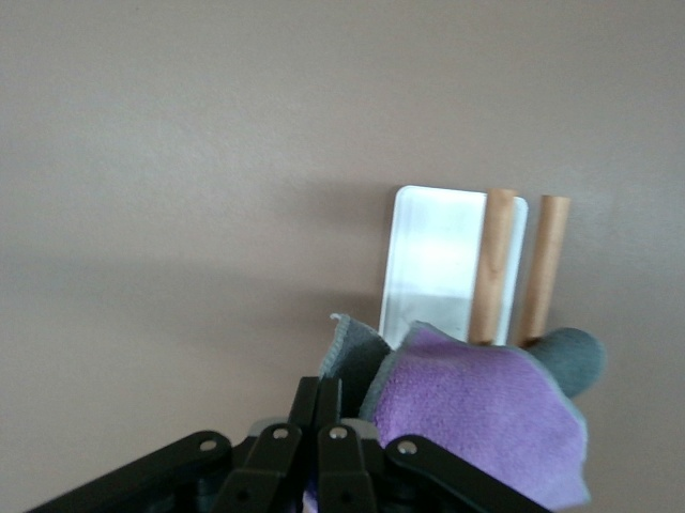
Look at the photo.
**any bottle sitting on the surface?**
no, no bottle

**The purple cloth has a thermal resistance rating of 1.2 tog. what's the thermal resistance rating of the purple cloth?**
It's rated at 1.2 tog.

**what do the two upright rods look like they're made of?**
They look like wood.

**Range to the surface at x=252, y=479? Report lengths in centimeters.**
9.3

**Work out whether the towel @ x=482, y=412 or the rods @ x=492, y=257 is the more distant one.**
rods

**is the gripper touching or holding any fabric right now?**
yes, a cloth

